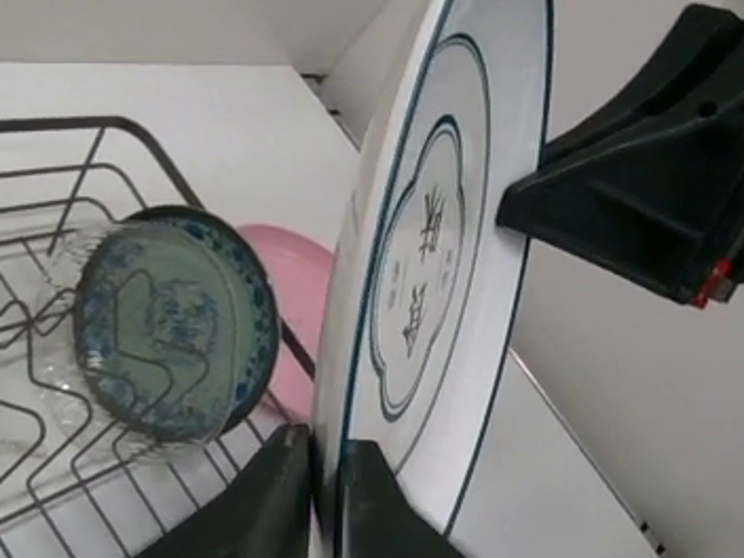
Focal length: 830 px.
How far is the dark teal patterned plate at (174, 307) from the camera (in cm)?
52.2
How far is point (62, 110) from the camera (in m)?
0.68
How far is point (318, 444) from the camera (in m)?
0.14
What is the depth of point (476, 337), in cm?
28.1
